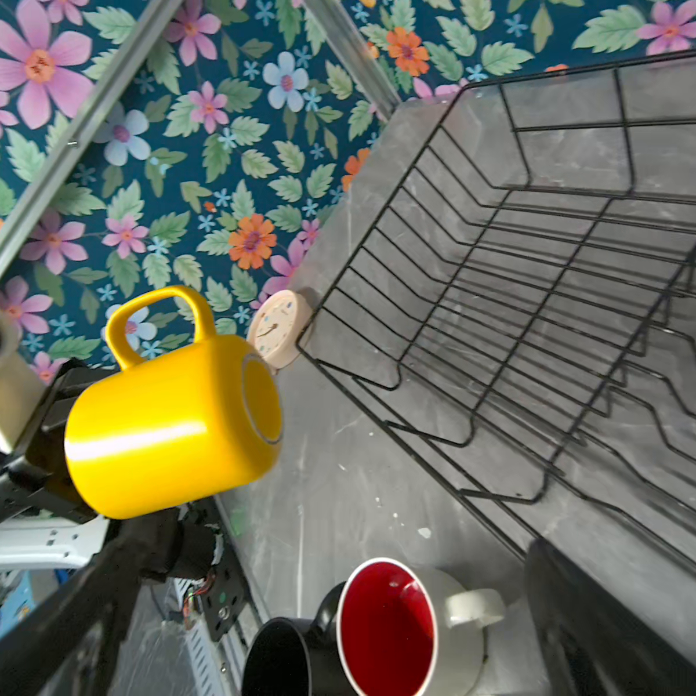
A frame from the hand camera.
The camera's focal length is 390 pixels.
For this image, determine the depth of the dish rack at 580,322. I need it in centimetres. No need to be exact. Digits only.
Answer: 35
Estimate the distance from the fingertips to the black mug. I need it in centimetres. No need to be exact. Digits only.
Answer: 33
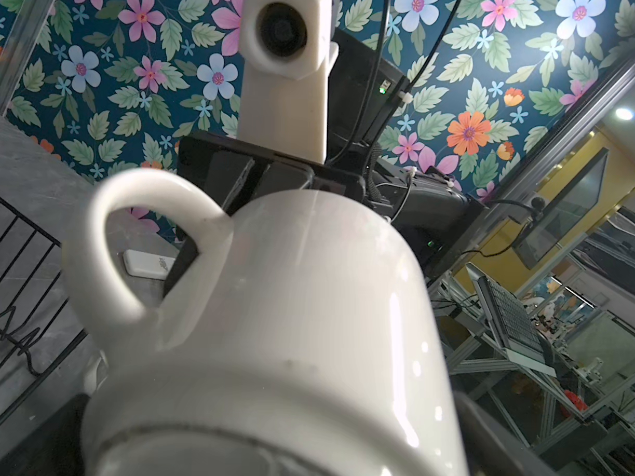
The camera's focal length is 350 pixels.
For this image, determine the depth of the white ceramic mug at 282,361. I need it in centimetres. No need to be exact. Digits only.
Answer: 6
